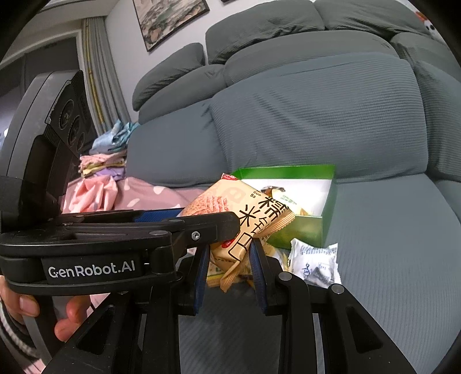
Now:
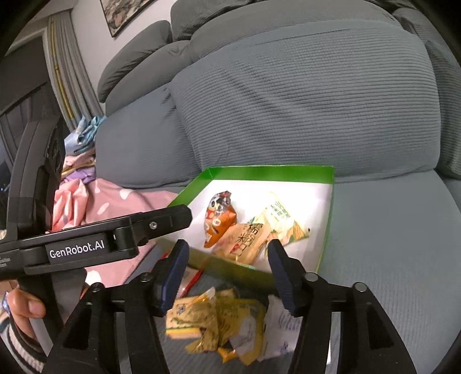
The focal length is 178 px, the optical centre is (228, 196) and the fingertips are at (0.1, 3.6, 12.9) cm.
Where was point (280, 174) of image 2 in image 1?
[293, 173]
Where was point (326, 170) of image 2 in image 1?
[328, 168]
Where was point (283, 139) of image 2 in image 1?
[299, 147]
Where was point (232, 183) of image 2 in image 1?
[255, 181]
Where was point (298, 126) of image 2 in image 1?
[309, 137]
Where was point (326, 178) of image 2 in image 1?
[328, 175]
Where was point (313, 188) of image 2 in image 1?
[317, 183]
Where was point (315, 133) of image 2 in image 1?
[322, 143]
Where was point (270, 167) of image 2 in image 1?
[284, 168]
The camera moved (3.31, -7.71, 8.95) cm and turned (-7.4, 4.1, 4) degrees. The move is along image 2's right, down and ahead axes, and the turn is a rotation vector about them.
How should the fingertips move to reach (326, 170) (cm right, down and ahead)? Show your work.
Match in image 1: (328, 168)
Lens distortion: too large to triangulate
Depth ≈ 25.4 cm
Right of the camera ≈ 15.7 cm
Down from the camera ≈ -4.2 cm
From the fingertips = (right, down, depth) − fingertips = (15.7, -4.2, 25.4) − (0.1, 3.6, 12.9) = (15.6, -7.8, 12.5) cm
Between the fingers? no
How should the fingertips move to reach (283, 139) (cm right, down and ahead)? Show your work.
Match in image 1: (299, 147)
Lens distortion: small
Without the rotation = (299, 147) rotated by (7.4, -4.1, -4) degrees = (283, 118)
Parallax in y = 118 − 139 = -21 px
Pixels from centre = 118 − 196 = -78 px
Depth = (focal length × move down − pixels from centre × move ahead) ÷ parallax = (178 × (-7.71) − (-78) × 8.95) ÷ (-21) = (-1372.38 − (-698.1)) ÷ (-21) = -674.28 ÷ (-21) = 32.1 cm
Right of the camera ≈ 10.7 cm
Down from the camera ≈ -11.1 cm
From the fingertips = (right, down, depth) − fingertips = (10.7, -11.1, 32.1) − (0.1, 3.6, 12.9) = (10.6, -14.7, 19.2) cm
Between the fingers? no
